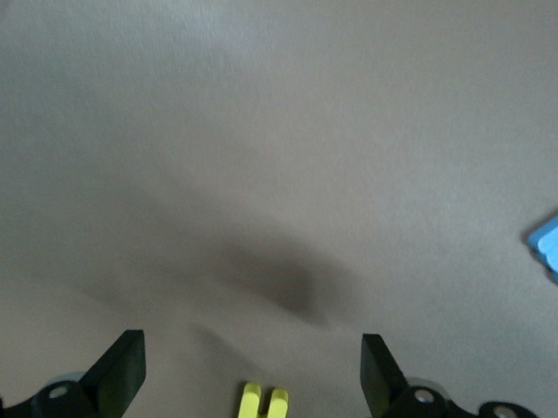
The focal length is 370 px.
camera range to point (291, 28)	15.8 centimetres
point (118, 5) depth estimate	16.0 centimetres
point (18, 256) to point (370, 337) dist	17.2 centimetres
